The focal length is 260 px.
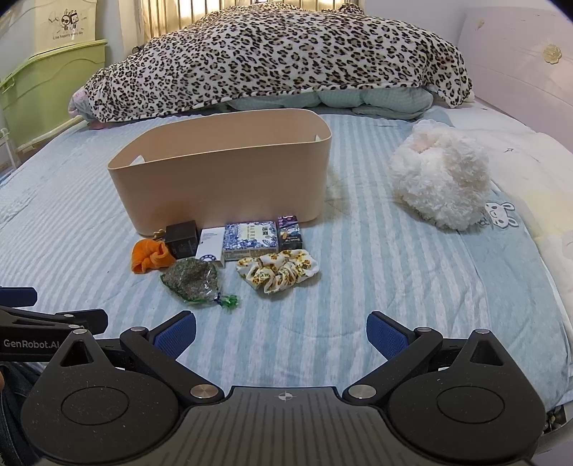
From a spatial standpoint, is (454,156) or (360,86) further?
(360,86)

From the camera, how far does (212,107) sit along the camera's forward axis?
80.7 centimetres

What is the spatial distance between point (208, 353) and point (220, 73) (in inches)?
32.01

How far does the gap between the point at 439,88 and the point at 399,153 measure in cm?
60.7

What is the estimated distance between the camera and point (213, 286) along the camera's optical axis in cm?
27.2

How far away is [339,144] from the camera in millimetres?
562

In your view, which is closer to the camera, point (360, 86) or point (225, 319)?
point (225, 319)

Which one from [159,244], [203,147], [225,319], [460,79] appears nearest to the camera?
[225,319]

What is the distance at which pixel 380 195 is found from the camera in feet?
1.31

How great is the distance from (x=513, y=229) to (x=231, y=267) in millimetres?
455

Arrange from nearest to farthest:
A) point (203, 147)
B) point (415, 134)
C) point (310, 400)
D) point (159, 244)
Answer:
point (310, 400) < point (159, 244) < point (415, 134) < point (203, 147)

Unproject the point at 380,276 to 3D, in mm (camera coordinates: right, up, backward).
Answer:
(109, -29, -291)

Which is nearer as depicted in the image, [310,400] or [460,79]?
[310,400]

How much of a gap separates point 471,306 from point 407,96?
719 mm

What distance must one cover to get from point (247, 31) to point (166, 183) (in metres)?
0.70

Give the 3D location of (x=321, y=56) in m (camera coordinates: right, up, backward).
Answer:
(0.109, 0.579, -0.634)

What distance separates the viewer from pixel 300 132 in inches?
16.98

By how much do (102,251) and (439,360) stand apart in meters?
0.41

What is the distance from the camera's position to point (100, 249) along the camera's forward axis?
13.05 inches

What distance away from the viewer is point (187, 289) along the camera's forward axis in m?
0.26

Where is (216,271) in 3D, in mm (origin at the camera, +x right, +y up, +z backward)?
(-75, -21, -287)

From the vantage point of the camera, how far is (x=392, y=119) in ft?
2.52

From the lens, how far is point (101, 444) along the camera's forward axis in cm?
3.3
